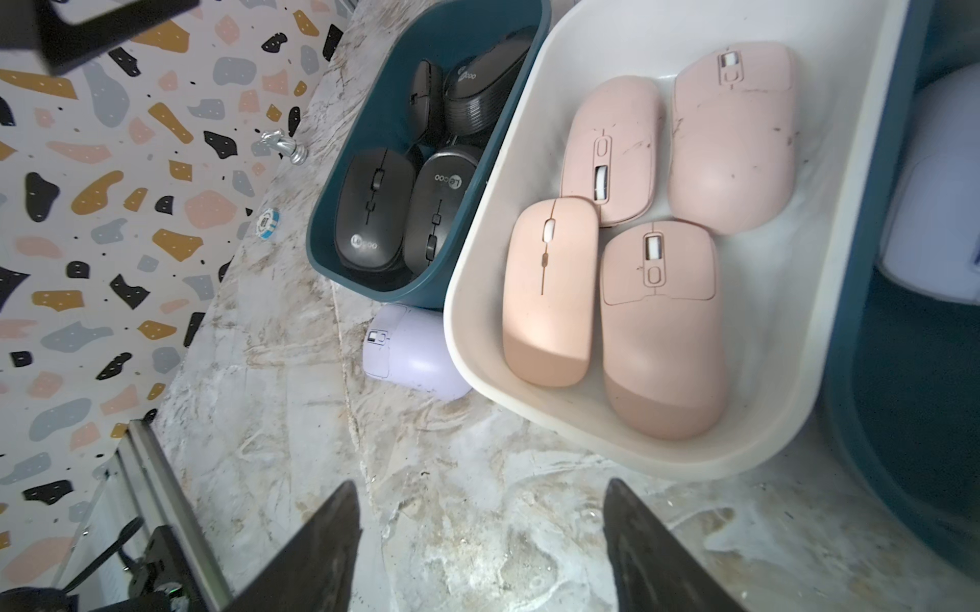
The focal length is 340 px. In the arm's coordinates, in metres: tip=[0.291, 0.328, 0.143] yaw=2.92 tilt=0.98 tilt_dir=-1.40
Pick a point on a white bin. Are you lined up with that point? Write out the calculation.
White bin: at (784, 262)
Spot straight below the gripper: (592, 482)
Gap right in the picture ≈ 0.110 m
Gap up in the picture ≈ 0.098 m
Picture right, in the arm's axes = (cos(yaw), sin(yaw)) = (cos(2.92), sin(2.92)) = (-0.976, 0.220)
Picture up, in the arm's axes = (-sin(yaw), cos(yaw)) = (-0.220, -0.976)
Move = gap right × picture right + gap up × picture up = 0.110 × (-0.976, 0.220) + 0.098 × (-0.220, -0.976) = (-0.129, -0.071) m
Target = tip + move = (0.291, 0.328) + (-0.129, -0.071) = (0.162, 0.257) m
Length of the move = √((-0.129)² + (-0.071)²) = 0.147 m
Lined up (within 0.02 m)? 0.147 ≥ 0.02, so no
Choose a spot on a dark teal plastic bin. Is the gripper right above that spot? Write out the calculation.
Dark teal plastic bin: at (461, 26)
Spot straight below the gripper: (592, 482)
Gap right in the picture ≈ -0.056 m
Gap up in the picture ≈ 0.337 m
Picture right, in the arm's axes = (cos(yaw), sin(yaw)) = (cos(2.92), sin(2.92)) = (-0.976, 0.220)
Picture up, in the arm's axes = (-sin(yaw), cos(yaw)) = (-0.220, -0.976)
Move = gap right × picture right + gap up × picture up = -0.056 × (-0.976, 0.220) + 0.337 × (-0.220, -0.976) = (-0.019, -0.341) m
Target = tip + move = (0.291, 0.328) + (-0.019, -0.341) = (0.272, -0.013) m
Length of the move = √((-0.019)² + (-0.341)²) = 0.342 m
Lined up (within 0.02 m)? 0.342 ≥ 0.02, so no
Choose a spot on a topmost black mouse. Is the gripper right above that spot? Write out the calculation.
Topmost black mouse: at (481, 81)
Spot straight below the gripper: (592, 482)
Gap right in the picture ≈ -0.030 m
Gap up in the picture ≈ 0.240 m
Picture right, in the arm's axes = (cos(yaw), sin(yaw)) = (cos(2.92), sin(2.92)) = (-0.976, 0.220)
Picture up, in the arm's axes = (-sin(yaw), cos(yaw)) = (-0.220, -0.976)
Move = gap right × picture right + gap up × picture up = -0.030 × (-0.976, 0.220) + 0.240 × (-0.220, -0.976) = (-0.024, -0.241) m
Target = tip + move = (0.291, 0.328) + (-0.024, -0.241) = (0.267, 0.087) m
Length of the move = √((-0.024)² + (-0.241)²) = 0.242 m
Lined up (within 0.02 m)? 0.242 ≥ 0.02, so no
